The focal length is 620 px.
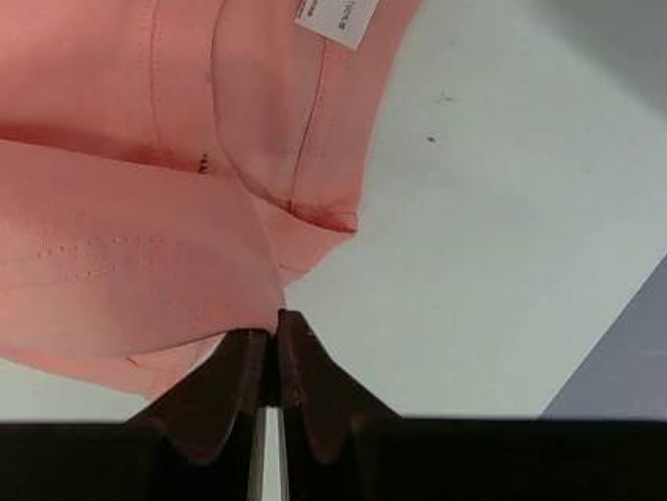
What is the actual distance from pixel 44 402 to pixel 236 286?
0.459 feet

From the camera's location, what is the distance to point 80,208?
0.564 ft

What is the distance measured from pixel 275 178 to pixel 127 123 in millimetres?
60

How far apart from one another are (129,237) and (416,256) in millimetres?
149

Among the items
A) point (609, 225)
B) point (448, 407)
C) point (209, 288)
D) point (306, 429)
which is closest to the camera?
point (306, 429)

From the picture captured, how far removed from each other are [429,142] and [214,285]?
126mm

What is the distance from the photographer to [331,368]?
0.330ft

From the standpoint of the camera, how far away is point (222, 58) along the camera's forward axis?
0.205 meters

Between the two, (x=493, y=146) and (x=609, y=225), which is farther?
(x=609, y=225)

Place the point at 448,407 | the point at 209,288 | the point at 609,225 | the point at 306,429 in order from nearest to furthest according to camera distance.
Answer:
the point at 306,429 < the point at 209,288 < the point at 609,225 < the point at 448,407

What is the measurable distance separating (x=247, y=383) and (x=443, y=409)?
27.8cm

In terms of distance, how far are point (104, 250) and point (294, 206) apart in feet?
0.302

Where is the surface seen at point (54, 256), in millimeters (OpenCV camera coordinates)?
(-78, 2, 167)

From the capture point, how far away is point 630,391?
1.333ft

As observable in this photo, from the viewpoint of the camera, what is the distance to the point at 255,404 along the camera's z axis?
3.33 inches

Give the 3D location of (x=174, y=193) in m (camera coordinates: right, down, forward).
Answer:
(-0.050, -0.018, 0.191)

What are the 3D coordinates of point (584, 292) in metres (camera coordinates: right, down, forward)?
(0.132, 0.022, 0.343)

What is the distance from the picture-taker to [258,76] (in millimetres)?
212

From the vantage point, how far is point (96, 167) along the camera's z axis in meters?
0.186

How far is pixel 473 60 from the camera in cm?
24.3

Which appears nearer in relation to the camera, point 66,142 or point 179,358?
point 66,142

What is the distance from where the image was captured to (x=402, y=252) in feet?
0.924

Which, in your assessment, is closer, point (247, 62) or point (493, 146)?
point (247, 62)
